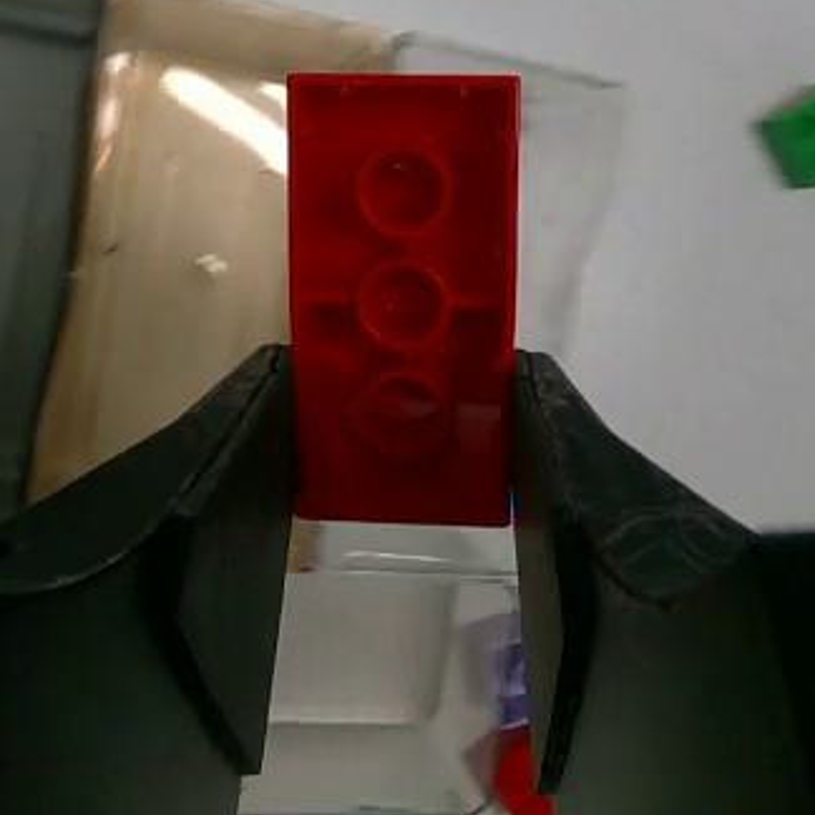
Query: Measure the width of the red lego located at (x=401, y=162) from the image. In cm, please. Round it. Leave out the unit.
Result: 3
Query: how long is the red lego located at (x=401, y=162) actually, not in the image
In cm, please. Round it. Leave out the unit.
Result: 6
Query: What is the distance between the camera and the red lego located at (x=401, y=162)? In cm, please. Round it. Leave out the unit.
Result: 13
